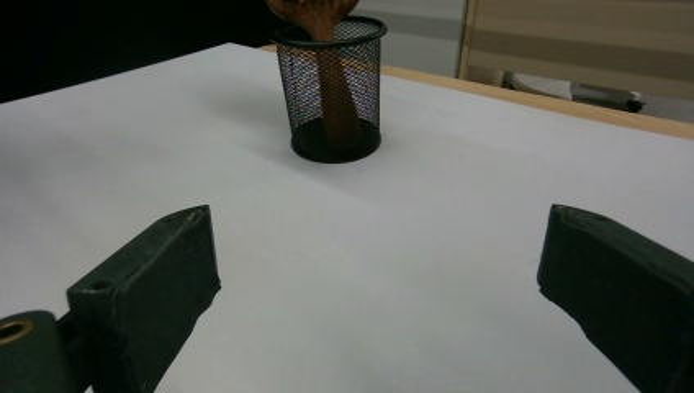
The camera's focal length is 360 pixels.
Now determine: point (76, 27) or point (673, 128), which is farther from the camera?
Point (76, 27) lies farther out.
Checking: how far is point (156, 94) from my camera right now (inches)?
Looks like 17.7 in.
Can you see whether point (688, 97) or point (624, 182) is farther from the camera?
Point (688, 97) is further.
distance camera point (648, 17)
Give it in inches.
I'd estimate 40.7 in.
